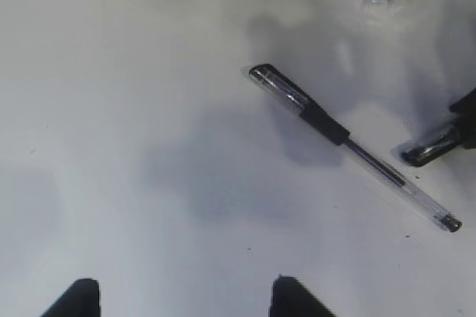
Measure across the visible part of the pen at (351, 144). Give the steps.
True span ≈ 15.2 cm
Opposite edges: (255, 67), (457, 230)
Apparent span = √((457 - 255)² + (230 - 67)²) = 260 px
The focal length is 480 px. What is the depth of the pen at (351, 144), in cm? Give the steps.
Distance = focal length · true span / apparent span = 480 · 15.2 / 260 = 28.1 cm
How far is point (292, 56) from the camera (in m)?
0.288
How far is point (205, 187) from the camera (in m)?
0.273
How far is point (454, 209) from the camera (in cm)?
28.6
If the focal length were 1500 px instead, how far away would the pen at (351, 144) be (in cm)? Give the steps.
Distance = focal length · true span / apparent span = 1500 · 15.2 / 260 = 87.7 cm
